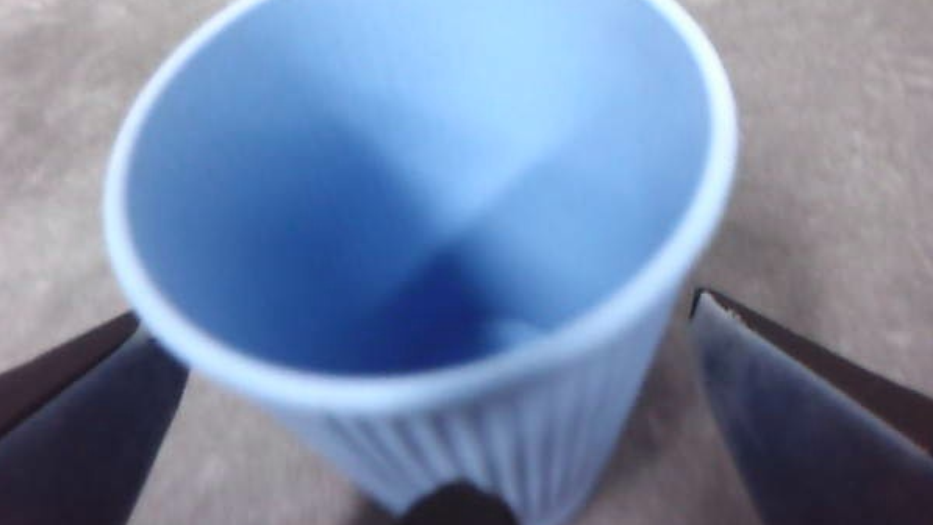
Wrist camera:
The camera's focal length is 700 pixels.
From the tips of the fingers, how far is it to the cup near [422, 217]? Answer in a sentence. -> Distance is 29 mm.
